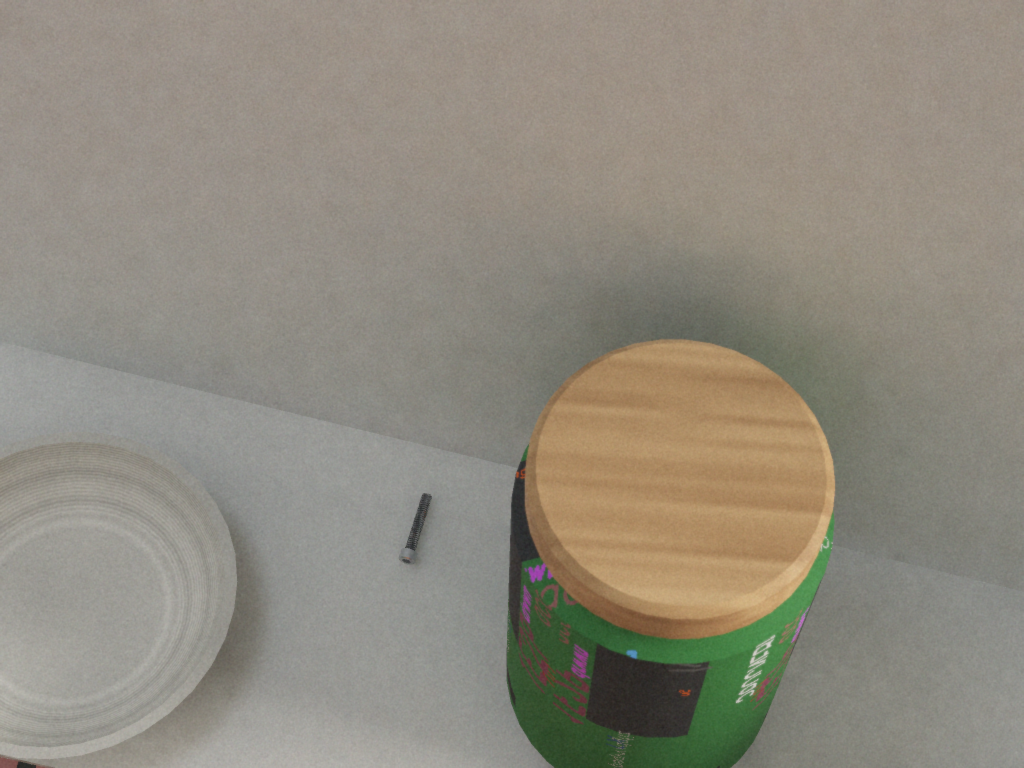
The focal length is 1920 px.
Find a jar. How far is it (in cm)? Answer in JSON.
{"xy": [663, 556], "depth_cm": 38.2}
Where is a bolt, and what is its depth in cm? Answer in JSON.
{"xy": [415, 531], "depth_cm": 51.6}
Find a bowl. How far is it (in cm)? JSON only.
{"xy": [103, 591], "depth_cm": 50.6}
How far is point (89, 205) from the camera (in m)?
0.464
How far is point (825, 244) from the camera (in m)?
0.397
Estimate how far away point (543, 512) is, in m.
0.386
